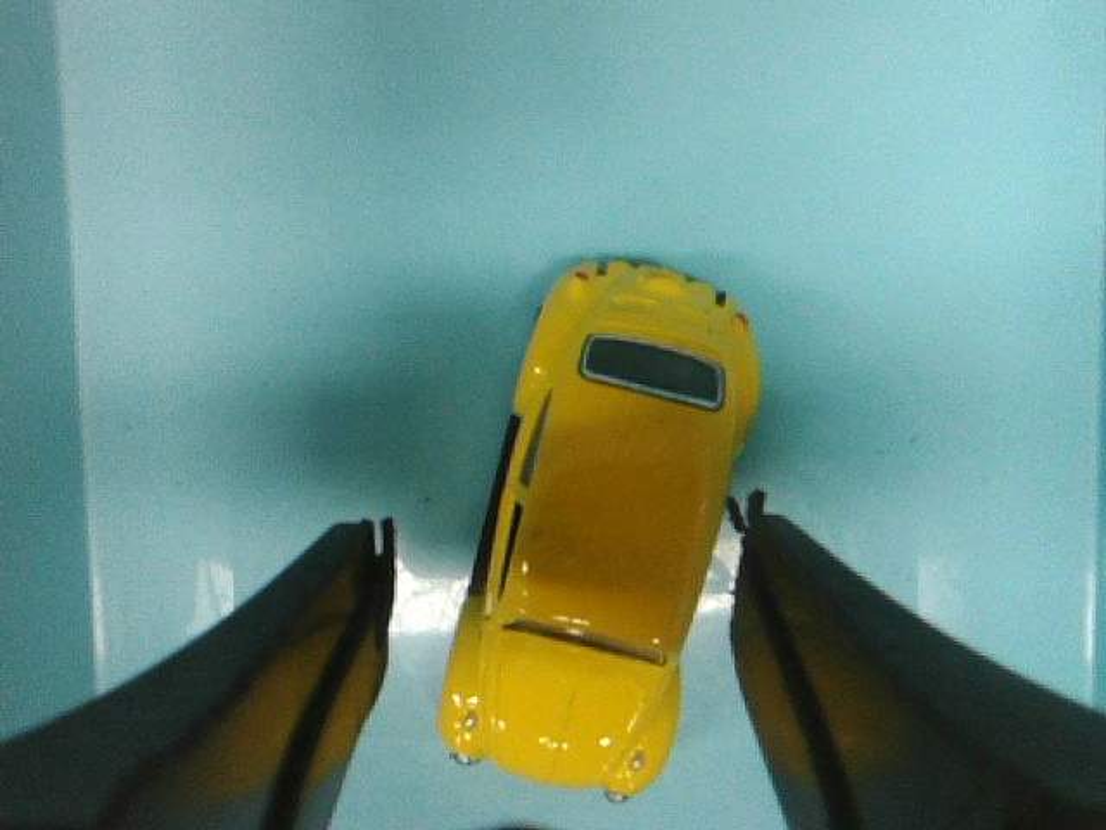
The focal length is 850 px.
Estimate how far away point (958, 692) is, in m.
0.072
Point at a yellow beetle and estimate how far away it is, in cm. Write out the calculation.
Pixel: (640, 384)
Edges: (541, 780), (668, 270)
Span in the image = √((668 − 541)² + (780 − 270)²) = 526 px
Real span ≈ 10.3 cm
Depth = focal length × real span ÷ span in the image = 850 × 10.3 ÷ 526 = 16.6 cm
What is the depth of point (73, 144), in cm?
18.1
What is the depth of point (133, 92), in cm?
18.3
